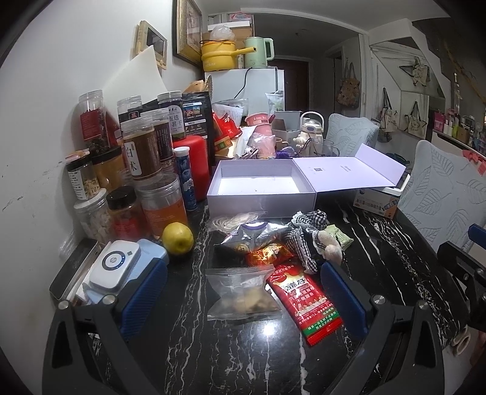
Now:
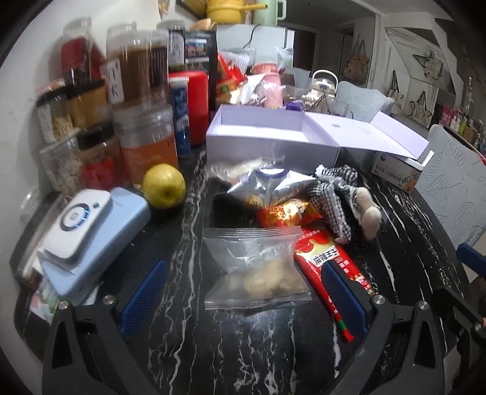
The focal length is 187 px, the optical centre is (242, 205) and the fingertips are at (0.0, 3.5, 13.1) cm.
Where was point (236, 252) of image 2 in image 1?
[225, 283]
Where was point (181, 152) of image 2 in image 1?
[189, 208]
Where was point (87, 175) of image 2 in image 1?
[117, 228]
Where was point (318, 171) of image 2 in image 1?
[294, 218]
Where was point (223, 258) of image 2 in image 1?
[218, 288]
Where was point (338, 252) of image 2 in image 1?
[306, 281]
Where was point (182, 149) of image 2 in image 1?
[190, 205]
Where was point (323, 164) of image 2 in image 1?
[301, 209]
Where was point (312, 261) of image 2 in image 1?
[284, 288]
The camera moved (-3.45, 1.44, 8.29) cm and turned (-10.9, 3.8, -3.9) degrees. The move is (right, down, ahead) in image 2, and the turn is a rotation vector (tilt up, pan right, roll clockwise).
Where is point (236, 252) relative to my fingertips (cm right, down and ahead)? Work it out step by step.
In image 1: (225, 283)
Lens distortion: small
Without the rotation = (225, 283) rotated by (10.9, -3.8, 3.9) degrees = (210, 243)
Shift in x = 210 - 236 = -26 px
Pixels from centre = 210 - 242 = -32 px
Depth = (focal length × move right - pixels from centre × move ahead) / shift = (187 × (-3.45) - (-32) × 8.29) / (-26) = (-645.15 - (-265.28)) / (-26) = -379.87 / (-26) = 14.6 cm
Right of the camera = (x - centre x) × depth / focal length = (236 - 242) × 14.6 / 187 = -0.5 cm
Down from the camera = (y - centre y) × depth / focal length = (252 - 205) × 14.6 / 187 = 3.7 cm
Offset = (right, down, depth) - fingertips = (-0.5, 3.7, 14.6) - (0.0, 3.5, 13.1) = (-0.5, 0.2, 1.5) cm
Between the fingers? maybe
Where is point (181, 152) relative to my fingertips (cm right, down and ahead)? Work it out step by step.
In image 1: (189, 208)
Lens distortion: too large to triangulate
Depth by eye ≈ 32.0 cm
Right of the camera ≈ -11.1 cm
Down from the camera ≈ -9.7 cm
Offset = (right, down, depth) - fingertips = (-11.1, -9.7, 32.0) - (0.0, 3.5, 13.1) = (-11.1, -13.2, 18.9) cm
Between the fingers? no
